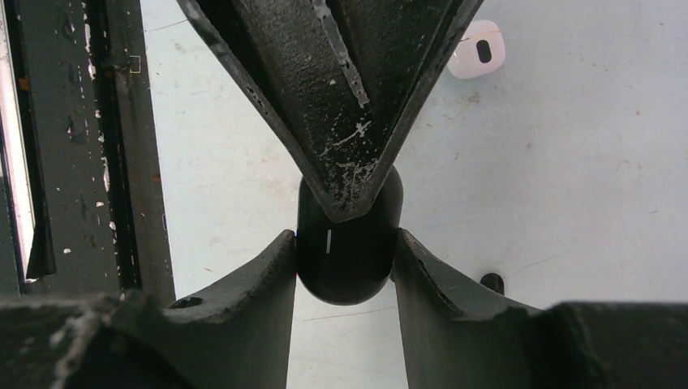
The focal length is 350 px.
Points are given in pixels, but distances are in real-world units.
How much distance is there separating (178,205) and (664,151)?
18.67 inches

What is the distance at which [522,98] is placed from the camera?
32.5 centimetres

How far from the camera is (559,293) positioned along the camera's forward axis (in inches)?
13.27

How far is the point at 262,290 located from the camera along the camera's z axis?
0.285ft

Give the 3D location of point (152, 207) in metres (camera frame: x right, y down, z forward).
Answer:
(-0.145, 0.010, 0.259)

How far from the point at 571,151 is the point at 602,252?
4.22 inches

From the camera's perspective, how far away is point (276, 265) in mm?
104

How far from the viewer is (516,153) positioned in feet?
1.063

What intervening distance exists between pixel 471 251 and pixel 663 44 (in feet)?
1.001

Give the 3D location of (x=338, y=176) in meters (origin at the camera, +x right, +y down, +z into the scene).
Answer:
(-0.002, -0.005, 0.099)

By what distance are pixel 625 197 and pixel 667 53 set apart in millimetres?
159

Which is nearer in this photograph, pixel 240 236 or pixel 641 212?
pixel 240 236

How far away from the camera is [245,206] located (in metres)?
0.272

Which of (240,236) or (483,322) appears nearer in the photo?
(483,322)

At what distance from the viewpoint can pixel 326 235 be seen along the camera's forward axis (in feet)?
0.413

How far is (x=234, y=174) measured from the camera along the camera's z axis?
10.63 inches

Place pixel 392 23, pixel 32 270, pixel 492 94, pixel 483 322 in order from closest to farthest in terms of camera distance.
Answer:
pixel 483 322 < pixel 392 23 < pixel 32 270 < pixel 492 94

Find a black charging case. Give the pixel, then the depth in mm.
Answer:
[349,259], 129 mm
